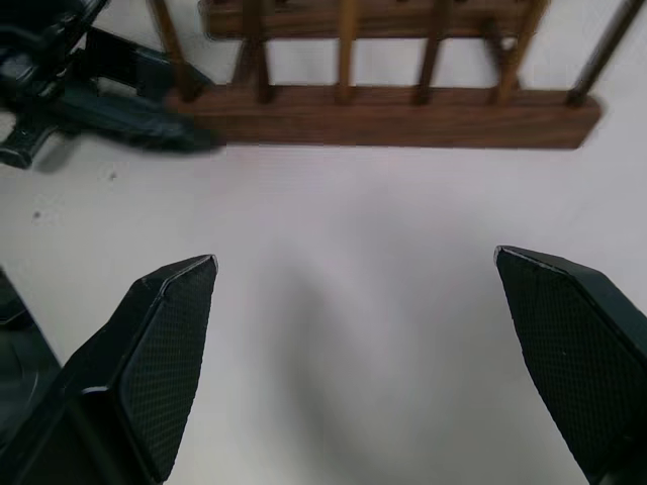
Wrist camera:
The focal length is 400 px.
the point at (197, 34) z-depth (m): 0.251
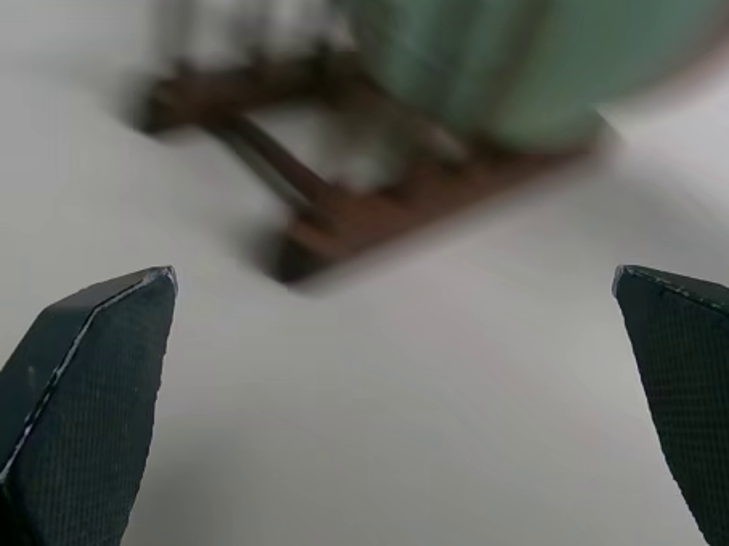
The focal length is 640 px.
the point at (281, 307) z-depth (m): 0.205
